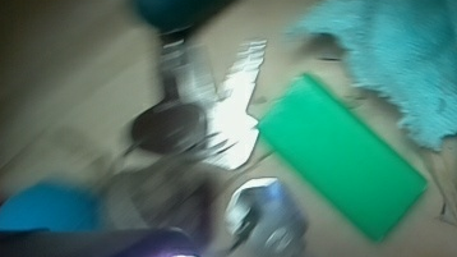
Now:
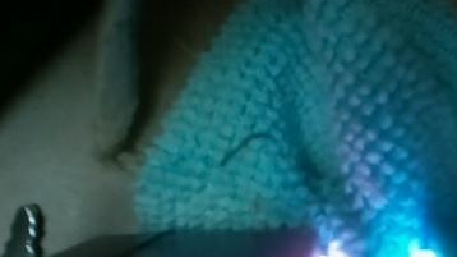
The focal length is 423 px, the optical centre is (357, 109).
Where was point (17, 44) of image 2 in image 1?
out of view
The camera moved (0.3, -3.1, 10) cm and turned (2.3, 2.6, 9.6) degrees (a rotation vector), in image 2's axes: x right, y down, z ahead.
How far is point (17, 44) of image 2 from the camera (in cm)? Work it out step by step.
In image 1: out of view, so can't triangulate
Estimated depth ≈ 6.2 cm
